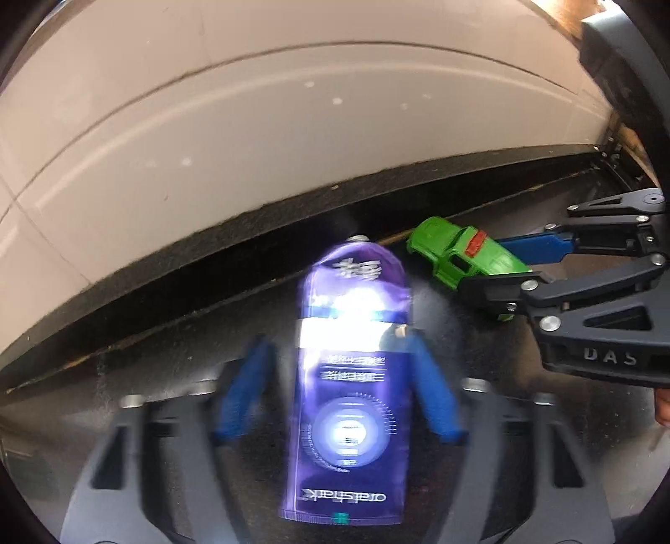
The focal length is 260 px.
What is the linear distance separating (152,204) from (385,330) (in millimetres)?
139

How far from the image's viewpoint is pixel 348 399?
0.087 metres

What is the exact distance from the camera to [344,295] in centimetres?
11.1

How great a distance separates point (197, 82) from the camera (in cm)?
8.0

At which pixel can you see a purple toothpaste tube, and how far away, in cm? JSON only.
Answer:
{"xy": [347, 376], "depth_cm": 9.2}

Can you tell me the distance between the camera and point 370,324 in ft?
0.345

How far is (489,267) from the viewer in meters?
0.121

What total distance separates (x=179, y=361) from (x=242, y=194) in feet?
0.344

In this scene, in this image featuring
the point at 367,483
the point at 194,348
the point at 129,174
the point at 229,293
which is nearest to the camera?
the point at 367,483

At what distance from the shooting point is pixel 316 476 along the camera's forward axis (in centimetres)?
7.4

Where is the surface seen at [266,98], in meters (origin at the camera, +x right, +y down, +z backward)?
(-0.034, -0.085, -0.102)

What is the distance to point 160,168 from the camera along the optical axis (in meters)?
0.103

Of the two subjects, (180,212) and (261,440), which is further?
(180,212)

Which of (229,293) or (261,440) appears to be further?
(229,293)

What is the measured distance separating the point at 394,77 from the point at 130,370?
24.1 cm

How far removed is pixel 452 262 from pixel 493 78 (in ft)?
0.523

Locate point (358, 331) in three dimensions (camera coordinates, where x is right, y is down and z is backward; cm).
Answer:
(0.9, 2.4, -10.3)

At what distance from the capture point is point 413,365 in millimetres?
99
